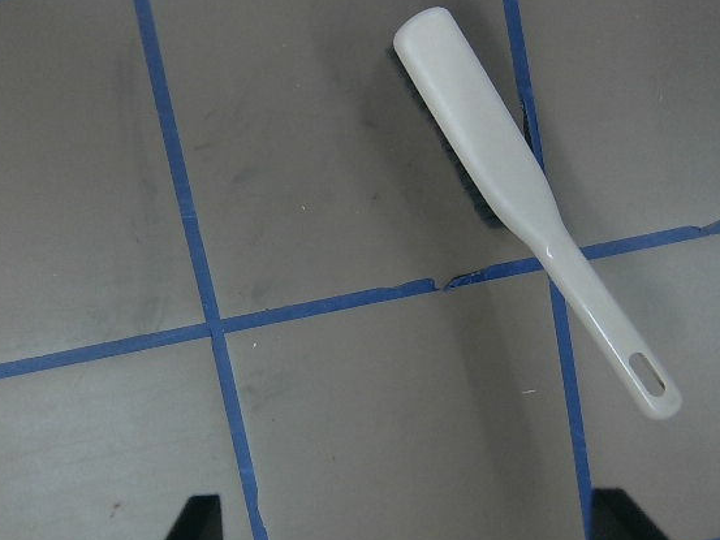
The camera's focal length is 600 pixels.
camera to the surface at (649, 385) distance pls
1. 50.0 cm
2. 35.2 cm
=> 2.
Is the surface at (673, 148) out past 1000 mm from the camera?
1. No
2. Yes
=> 1.
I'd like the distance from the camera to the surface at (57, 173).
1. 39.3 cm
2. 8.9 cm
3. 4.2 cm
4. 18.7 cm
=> 1.
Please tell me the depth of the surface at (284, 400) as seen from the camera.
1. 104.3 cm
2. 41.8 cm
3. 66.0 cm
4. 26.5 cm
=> 2.
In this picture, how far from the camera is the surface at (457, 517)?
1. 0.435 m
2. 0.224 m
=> 1.
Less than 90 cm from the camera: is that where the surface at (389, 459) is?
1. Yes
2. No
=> 1.
